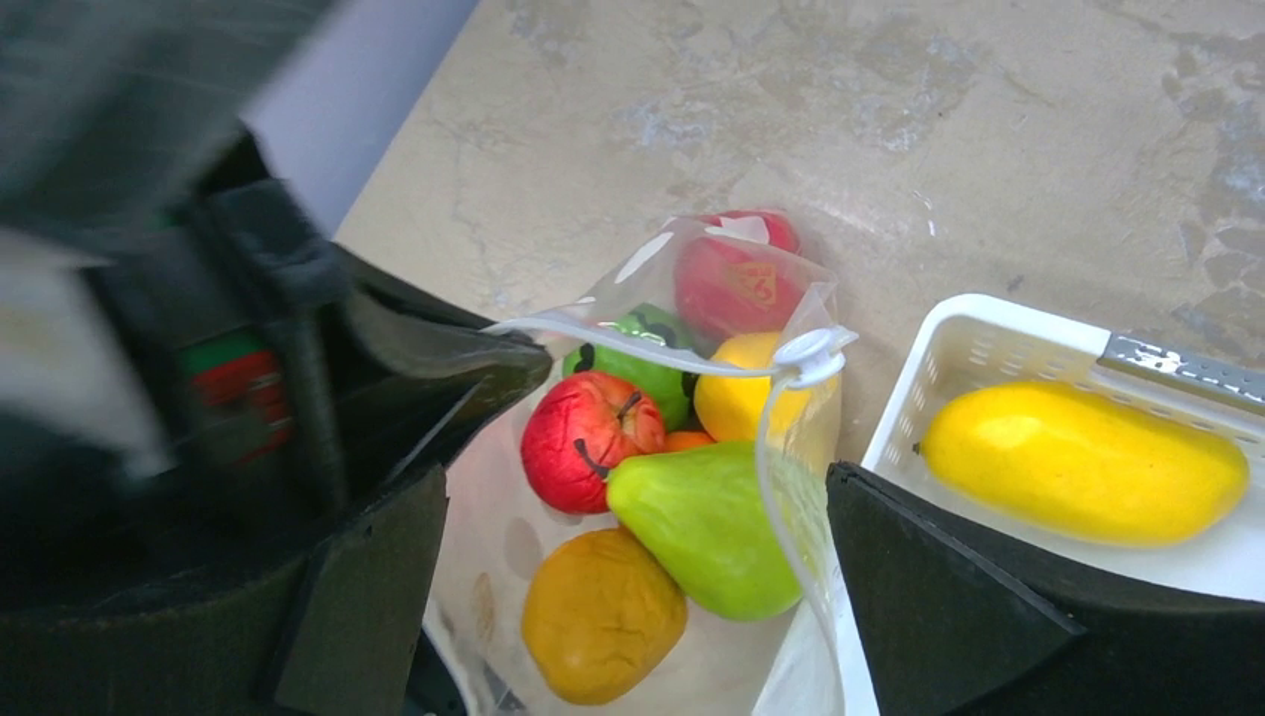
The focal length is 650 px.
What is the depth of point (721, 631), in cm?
36.8
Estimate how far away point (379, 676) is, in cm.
11.0
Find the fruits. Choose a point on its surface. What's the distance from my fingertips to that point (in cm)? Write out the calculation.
Where the fingertips would meet: pixel (636, 482), depth ≈ 14.8 cm
Fruits: pixel (589, 433), depth ≈ 28.4 cm
Forward = object depth − fingertip depth = 28.4 − 14.8 = 13.6 cm
Right of the fingertips ≈ -2.2 cm
Down from the fingertips ≈ 0.3 cm
Straight-line distance = √(forward² + right² + down²) = √(13.6² + (-2.2)² + 0.3²) = 13.8 cm
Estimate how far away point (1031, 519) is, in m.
0.284
